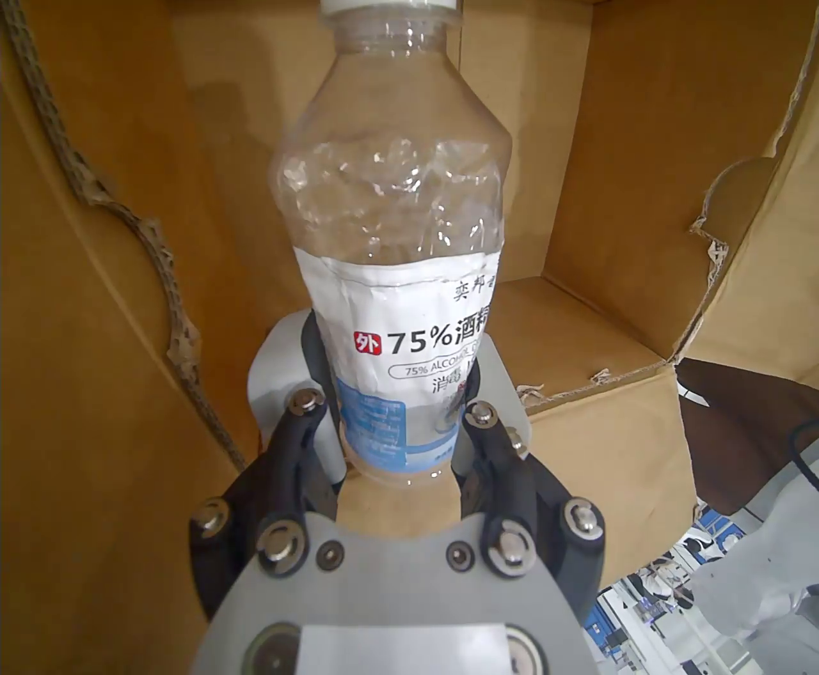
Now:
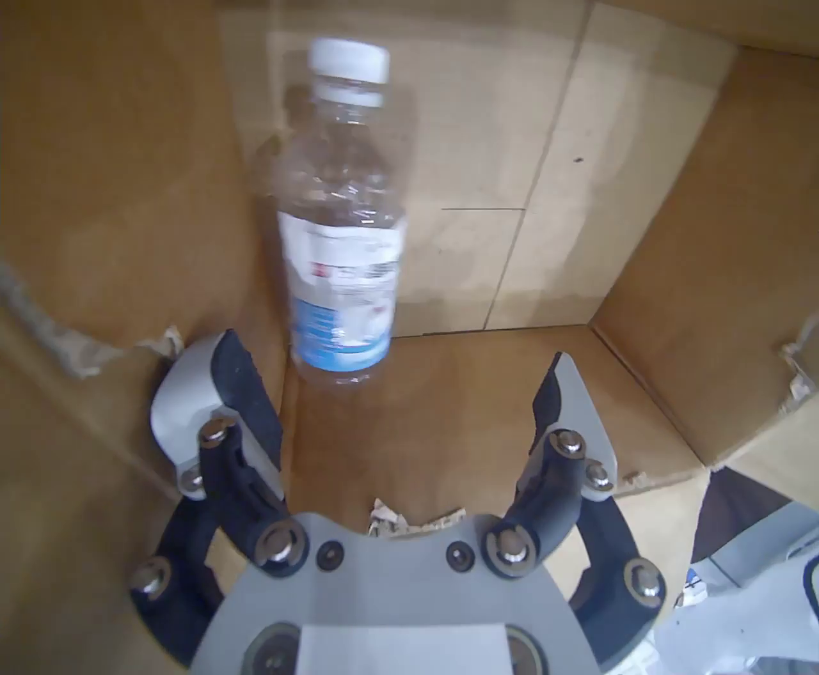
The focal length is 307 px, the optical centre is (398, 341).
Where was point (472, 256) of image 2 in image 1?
hidden
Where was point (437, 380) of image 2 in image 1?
hidden
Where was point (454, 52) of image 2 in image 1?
hidden
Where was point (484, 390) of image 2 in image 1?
hidden
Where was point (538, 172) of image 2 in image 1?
hidden
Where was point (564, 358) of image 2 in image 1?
moved
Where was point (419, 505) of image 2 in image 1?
hidden
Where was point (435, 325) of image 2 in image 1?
hidden
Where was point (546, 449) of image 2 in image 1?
on the gripper
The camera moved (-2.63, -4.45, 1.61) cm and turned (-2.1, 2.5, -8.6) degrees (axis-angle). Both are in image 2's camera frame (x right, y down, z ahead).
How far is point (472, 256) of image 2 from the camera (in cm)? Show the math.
Match in image 1: hidden, so can't triangulate
Depth by eye ≈ 24.4 cm
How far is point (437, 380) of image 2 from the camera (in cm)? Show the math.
Match in image 1: hidden, so can't triangulate
Depth by eye ≈ 23.5 cm
